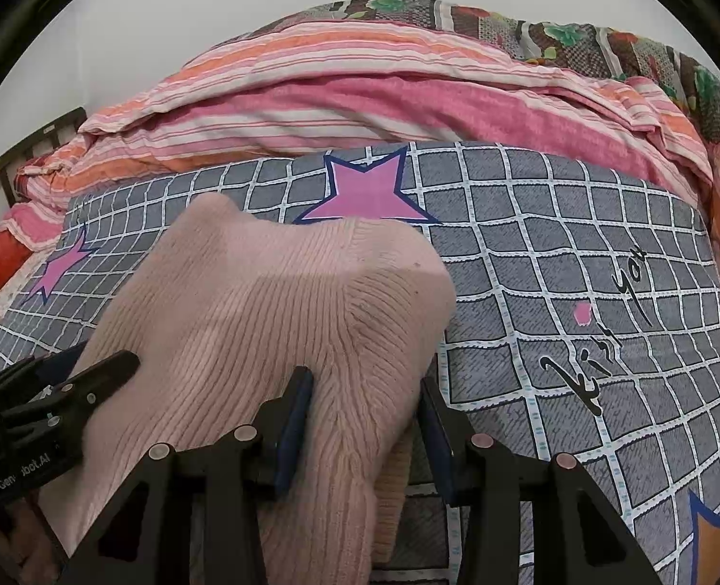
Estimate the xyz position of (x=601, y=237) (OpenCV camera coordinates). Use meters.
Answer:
(0.216, -0.053, 0.196)

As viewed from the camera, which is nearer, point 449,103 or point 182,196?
point 449,103

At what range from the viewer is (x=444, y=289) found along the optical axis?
14.0cm

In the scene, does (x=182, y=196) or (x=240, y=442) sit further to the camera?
(x=182, y=196)

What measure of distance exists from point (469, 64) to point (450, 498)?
0.35 metres

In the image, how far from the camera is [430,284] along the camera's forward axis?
0.449ft

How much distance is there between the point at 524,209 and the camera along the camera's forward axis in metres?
0.23

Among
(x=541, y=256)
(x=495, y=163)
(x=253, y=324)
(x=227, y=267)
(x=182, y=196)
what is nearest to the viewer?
(x=253, y=324)

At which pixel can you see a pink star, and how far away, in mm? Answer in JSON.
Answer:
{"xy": [368, 192], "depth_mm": 264}

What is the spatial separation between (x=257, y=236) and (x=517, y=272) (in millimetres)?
191

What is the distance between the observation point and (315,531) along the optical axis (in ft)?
0.21

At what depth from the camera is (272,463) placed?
0.07 meters

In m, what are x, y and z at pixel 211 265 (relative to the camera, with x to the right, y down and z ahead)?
(-0.101, -0.019, 0.183)

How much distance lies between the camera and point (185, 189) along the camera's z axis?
29.9cm

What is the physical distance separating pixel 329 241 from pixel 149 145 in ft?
1.24

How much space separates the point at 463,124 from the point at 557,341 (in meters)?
0.22

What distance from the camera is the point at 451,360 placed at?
15.1 cm

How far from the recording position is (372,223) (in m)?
0.18
